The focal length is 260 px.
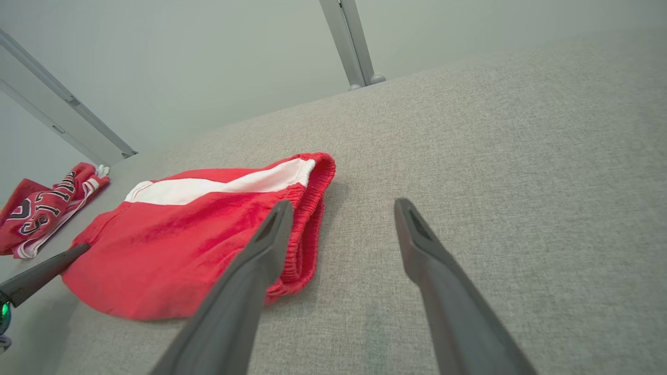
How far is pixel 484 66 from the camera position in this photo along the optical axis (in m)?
0.28

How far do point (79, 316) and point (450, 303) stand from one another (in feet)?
1.19

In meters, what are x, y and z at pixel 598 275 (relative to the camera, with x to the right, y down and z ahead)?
(0.135, 0.045, 0.123)

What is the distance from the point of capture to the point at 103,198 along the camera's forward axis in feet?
1.40

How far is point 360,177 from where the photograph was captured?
0.22 meters

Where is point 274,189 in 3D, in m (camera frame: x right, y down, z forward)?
(-0.048, 0.003, 0.215)

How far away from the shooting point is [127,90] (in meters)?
0.79

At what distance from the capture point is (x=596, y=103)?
19.3 centimetres

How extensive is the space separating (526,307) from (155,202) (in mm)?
318

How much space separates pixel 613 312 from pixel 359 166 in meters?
0.18

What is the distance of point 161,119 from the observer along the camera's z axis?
85.6cm

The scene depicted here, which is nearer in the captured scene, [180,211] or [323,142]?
[180,211]

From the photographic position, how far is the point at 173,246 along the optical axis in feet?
0.73

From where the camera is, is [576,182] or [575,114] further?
[575,114]

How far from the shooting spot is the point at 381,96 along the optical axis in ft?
1.05

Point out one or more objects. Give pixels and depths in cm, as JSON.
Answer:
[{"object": "slanting metal post", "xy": [348, 41], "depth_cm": 57.9}, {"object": "plain green-grey wall", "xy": [219, 51], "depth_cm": 64.4}, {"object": "grey rail", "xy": [74, 102], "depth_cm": 85.5}]

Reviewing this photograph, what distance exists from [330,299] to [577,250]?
14.3cm

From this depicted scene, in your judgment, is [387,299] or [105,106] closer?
[387,299]
